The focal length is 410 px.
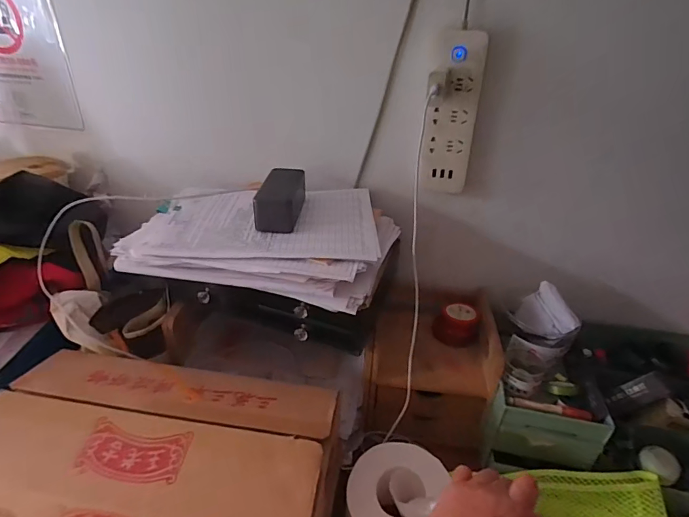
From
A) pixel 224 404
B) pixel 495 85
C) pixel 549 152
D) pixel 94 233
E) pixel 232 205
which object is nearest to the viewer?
pixel 224 404

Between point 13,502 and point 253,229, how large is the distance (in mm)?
401

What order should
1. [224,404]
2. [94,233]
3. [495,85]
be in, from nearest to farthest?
[224,404] → [495,85] → [94,233]

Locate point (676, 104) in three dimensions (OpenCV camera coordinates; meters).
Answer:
(0.464, -0.215, 0.571)

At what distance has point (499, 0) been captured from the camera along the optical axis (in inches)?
19.89

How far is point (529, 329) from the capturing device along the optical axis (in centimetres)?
62.6

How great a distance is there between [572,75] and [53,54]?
35.55 inches

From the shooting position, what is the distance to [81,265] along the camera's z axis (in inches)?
27.19

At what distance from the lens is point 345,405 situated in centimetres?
66.6

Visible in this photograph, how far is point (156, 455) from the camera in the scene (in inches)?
17.11

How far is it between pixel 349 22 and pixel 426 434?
27.68 inches

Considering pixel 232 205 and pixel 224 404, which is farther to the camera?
pixel 232 205

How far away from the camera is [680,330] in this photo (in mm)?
691

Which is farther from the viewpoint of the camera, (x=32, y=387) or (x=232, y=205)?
(x=232, y=205)

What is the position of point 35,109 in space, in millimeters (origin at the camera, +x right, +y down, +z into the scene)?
(-575, -277, 759)

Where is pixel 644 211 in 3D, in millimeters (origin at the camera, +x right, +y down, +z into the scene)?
(507, -80, 689)

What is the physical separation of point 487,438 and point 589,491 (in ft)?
0.462

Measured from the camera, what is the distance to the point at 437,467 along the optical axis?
0.539m

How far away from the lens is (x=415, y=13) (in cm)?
53.3

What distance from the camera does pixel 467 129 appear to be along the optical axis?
0.568 metres

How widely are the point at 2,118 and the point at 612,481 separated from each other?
3.912 ft

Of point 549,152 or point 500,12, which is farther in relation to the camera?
point 549,152

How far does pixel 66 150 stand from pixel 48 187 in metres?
0.103
